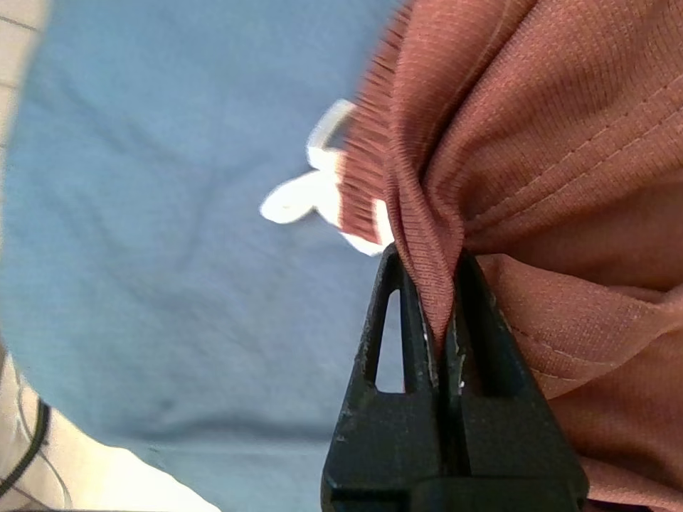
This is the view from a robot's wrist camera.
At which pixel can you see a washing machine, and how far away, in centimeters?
No washing machine in view, so I can't say.
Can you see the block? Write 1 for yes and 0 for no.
0
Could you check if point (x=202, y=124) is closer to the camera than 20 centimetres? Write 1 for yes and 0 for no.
0
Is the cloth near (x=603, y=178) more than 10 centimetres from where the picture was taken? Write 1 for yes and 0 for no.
1
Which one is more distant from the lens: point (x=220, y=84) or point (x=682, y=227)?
point (x=220, y=84)
